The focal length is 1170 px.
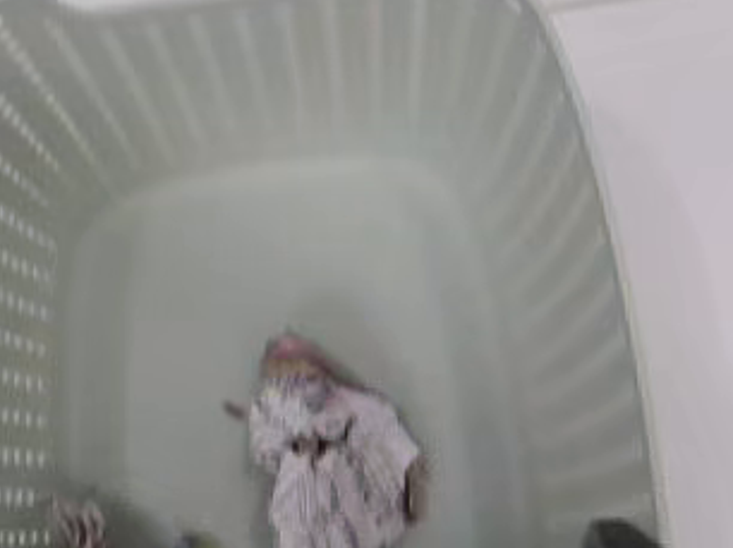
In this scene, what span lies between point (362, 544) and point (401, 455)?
0.083ft

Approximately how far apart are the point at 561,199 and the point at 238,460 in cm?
11.6

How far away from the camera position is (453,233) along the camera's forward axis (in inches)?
13.02

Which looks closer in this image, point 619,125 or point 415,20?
point 415,20

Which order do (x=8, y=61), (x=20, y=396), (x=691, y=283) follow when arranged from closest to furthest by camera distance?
(x=8, y=61)
(x=20, y=396)
(x=691, y=283)

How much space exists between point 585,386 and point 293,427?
0.247 ft

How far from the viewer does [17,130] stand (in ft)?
0.97

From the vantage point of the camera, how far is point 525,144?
28.3 centimetres

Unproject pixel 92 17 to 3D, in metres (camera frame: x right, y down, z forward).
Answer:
(-0.064, -0.059, 0.271)

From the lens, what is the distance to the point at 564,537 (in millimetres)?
287

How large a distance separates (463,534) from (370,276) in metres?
0.08

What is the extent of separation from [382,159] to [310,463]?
9.3 centimetres

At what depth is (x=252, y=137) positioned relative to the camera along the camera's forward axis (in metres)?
0.33

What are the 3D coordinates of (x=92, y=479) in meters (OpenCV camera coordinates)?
(-0.075, 0.057, 0.317)

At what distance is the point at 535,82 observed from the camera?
0.26 meters

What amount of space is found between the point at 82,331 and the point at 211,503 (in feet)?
0.20

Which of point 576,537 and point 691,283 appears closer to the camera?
point 576,537

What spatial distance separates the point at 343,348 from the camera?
326 mm

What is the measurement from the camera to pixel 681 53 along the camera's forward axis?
0.35m

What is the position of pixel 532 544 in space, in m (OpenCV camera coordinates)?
(0.042, 0.069, 0.300)

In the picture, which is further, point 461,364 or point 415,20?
point 461,364

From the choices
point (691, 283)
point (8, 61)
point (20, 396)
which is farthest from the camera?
point (691, 283)

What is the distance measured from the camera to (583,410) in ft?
0.89
